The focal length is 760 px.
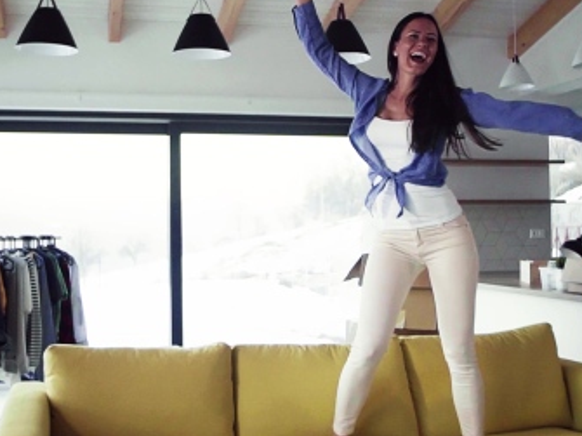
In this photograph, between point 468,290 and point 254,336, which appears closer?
point 468,290

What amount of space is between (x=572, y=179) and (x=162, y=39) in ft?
13.0

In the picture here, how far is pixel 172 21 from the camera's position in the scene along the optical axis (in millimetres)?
5886

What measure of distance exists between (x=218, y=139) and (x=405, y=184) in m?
4.00

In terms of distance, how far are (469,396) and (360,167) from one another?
173 inches

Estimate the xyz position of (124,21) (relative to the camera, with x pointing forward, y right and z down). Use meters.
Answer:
(5.79, -1.28, -1.50)

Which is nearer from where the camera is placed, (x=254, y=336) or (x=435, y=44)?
(x=435, y=44)

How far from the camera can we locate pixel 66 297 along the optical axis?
4416 mm

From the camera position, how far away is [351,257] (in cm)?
648

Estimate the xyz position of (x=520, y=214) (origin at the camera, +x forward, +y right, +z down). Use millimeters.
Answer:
(6665, 1986, -29)

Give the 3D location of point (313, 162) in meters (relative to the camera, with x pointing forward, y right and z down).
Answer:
(6.47, 0.19, -0.47)

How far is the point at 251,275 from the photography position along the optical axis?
6.24 meters

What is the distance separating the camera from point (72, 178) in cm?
590

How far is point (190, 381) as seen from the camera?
8.11 ft

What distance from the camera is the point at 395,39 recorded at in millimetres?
2432

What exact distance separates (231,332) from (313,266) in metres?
0.88

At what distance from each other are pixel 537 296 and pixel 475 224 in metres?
2.42

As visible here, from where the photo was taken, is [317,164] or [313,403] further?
[317,164]

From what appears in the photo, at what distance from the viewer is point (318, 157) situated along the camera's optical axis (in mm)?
6480

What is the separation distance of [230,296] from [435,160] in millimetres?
4051

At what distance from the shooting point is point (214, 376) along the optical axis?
8.27ft
